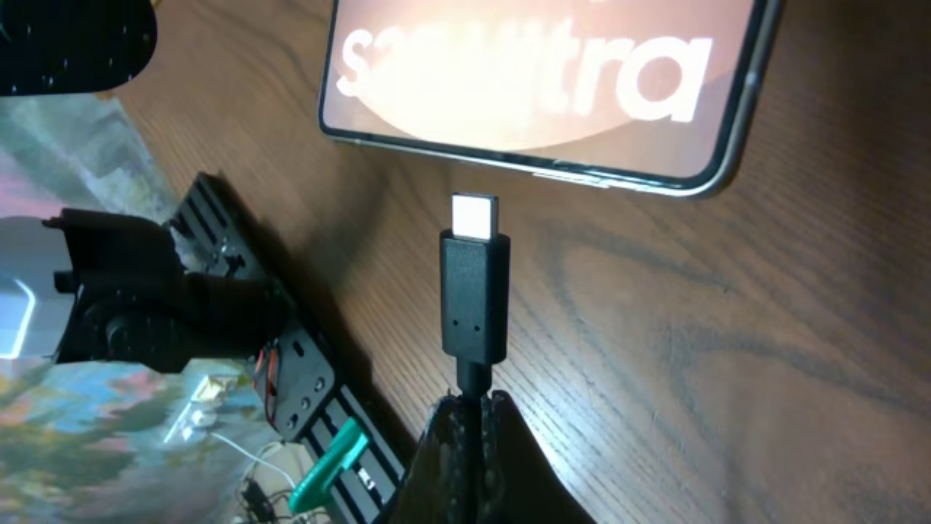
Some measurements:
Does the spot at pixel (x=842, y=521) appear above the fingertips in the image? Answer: Nope
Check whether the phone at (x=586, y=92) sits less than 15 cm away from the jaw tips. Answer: Yep
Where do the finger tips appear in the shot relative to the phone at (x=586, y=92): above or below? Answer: Below
